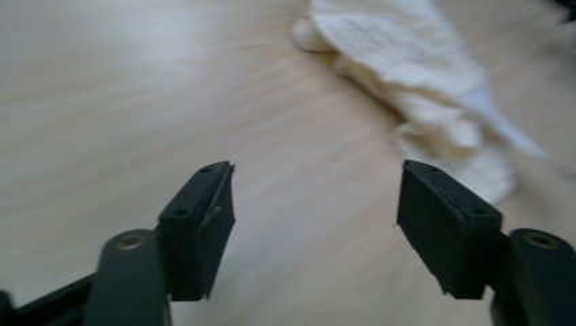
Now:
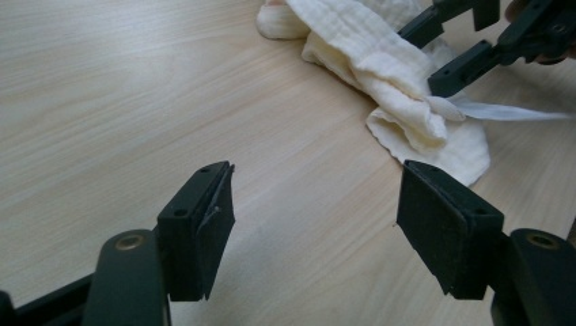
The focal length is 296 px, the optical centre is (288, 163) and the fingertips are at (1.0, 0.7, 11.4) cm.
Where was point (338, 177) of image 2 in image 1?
[362, 186]
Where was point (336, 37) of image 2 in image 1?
[361, 54]
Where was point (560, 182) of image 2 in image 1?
out of view
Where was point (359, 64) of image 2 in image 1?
[385, 78]
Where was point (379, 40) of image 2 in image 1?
[407, 52]
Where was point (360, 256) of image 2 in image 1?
[379, 261]
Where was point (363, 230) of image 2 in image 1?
[383, 237]
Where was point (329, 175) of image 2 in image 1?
[353, 184]
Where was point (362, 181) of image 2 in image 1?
[385, 192]
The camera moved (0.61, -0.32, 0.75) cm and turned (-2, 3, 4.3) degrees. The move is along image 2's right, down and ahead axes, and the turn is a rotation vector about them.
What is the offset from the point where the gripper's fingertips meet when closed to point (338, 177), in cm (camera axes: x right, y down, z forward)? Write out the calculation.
Same point in image 1: (362, 186)
Lens distortion: small
Without the rotation = (362, 186) rotated by (2, -3, -4.3) degrees = (347, 170)
Parallax in x = 347 − 338 = 9 px, too small to triangulate
Estimated depth ≈ 17.6 cm
Right of the camera = (x − centre x) × depth / focal length = (338 − 288) × 17.6 / 296 = 3.0 cm
Down from the camera = (y − centre y) × depth / focal length = (177 − 163) × 17.6 / 296 = 0.8 cm
Offset = (right, down, depth) − fingertips = (3.0, 0.8, 17.6) − (1.0, 0.7, 11.4) = (2.0, 0.1, 6.2) cm
Between the fingers? no
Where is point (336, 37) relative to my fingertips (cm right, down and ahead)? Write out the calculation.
Same point in image 1: (361, 54)
Lens distortion: small
Without the rotation = (361, 54) rotated by (2, -3, -4.3) degrees = (337, 39)
Parallax in y = 39 − 37 = 2 px, too small to triangulate
Estimated depth ≈ 20.3 cm
Right of the camera = (x − centre x) × depth / focal length = (336 − 288) × 20.3 / 296 = 3.3 cm
Down from the camera = (y − centre y) × depth / focal length = (37 − 163) × 20.3 / 296 = -8.6 cm
Offset = (right, down, depth) − fingertips = (3.3, -8.6, 20.3) − (1.0, 0.7, 11.4) = (2.3, -9.3, 8.9) cm
Between the fingers? no
